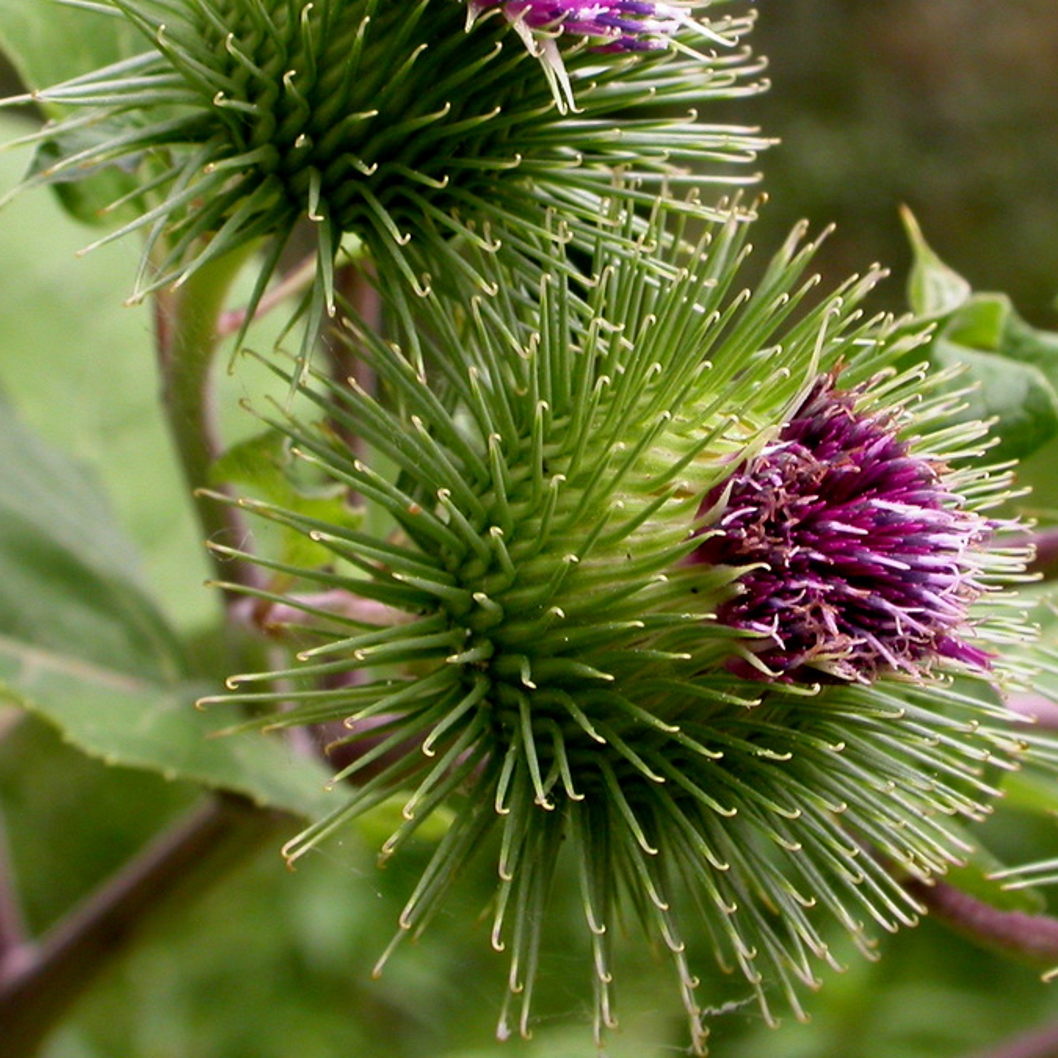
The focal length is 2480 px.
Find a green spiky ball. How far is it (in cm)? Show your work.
Position in the image: (621, 627)
Edges: (496, 289), (767, 1011)
Size in the image = sqrt((767 - 496)^2 + (1011 - 289)^2) = 771 px
Real size ≈ 3.6 cm
Depth = focal length * real size / size in the image = 2480 * 3.6 / 771 = 11.6 cm
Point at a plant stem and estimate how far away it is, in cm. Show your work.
Position in the image: (198, 425)
Edges: (182, 281), (235, 619)
Size in the image = sqrt((235 - 182)^2 + (619 - 281)^2) = 342 px
Real size ≈ 1.7 cm
Depth = focal length * real size / size in the image = 2480 * 1.7 / 342 = 12.3 cm
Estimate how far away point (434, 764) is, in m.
0.114
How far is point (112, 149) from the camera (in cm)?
11.4
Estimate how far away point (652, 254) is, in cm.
11.8
